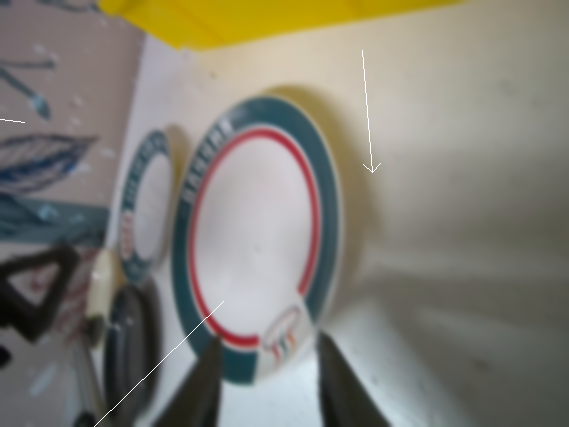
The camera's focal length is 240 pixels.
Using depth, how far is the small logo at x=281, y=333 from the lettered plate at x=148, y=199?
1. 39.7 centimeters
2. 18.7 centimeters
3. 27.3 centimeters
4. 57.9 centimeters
3
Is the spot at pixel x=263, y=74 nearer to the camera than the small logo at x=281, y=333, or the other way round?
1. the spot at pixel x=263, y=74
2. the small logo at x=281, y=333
2
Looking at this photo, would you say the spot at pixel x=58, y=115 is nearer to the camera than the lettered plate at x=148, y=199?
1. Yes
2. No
2
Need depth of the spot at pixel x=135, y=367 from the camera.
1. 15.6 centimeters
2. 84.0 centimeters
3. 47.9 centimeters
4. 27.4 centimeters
4
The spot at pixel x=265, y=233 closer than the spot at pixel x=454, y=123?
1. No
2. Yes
1
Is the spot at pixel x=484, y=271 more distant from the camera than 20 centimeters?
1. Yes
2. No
2
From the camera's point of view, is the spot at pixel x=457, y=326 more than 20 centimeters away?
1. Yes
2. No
2
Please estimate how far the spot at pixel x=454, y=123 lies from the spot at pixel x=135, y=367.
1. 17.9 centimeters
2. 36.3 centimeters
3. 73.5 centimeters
2
